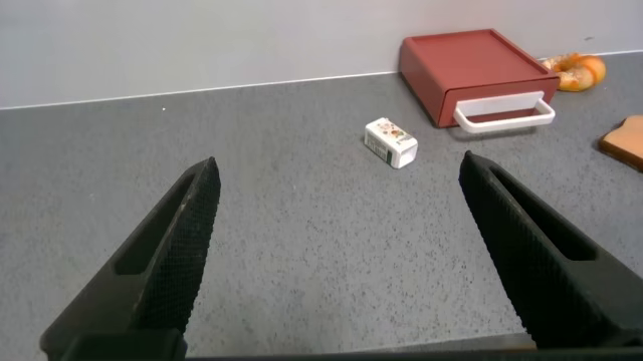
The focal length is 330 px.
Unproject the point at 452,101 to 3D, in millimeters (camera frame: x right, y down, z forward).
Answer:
(222, -126, 525)

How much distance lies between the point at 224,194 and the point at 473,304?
0.355 meters

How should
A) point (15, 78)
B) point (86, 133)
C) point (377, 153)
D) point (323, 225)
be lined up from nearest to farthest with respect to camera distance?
point (323, 225), point (377, 153), point (86, 133), point (15, 78)

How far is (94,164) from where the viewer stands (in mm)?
551

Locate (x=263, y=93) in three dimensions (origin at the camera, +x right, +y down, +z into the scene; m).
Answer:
(-0.110, -0.181, 0.687)

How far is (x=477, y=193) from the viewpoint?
10.7cm

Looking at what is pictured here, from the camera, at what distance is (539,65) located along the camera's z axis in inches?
21.59

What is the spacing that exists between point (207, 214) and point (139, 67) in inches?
27.30

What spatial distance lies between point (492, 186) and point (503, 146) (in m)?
0.502

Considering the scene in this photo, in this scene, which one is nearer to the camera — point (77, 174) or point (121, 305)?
point (121, 305)

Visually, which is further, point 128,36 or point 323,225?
point 128,36

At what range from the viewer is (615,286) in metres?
0.065

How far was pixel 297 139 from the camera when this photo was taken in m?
0.569

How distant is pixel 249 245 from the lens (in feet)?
1.374

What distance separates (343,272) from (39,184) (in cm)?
51.0

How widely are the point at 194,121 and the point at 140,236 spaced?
58.9 centimetres

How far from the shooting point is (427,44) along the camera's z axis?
0.646m

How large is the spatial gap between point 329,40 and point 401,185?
35.8 centimetres

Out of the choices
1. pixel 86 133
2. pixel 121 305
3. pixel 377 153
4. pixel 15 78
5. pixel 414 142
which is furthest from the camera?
pixel 15 78

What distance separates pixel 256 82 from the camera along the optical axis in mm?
710

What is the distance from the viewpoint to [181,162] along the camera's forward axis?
541mm

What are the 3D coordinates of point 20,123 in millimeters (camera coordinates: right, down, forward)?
(-602, -114, 657)

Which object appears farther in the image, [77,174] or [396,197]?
[77,174]
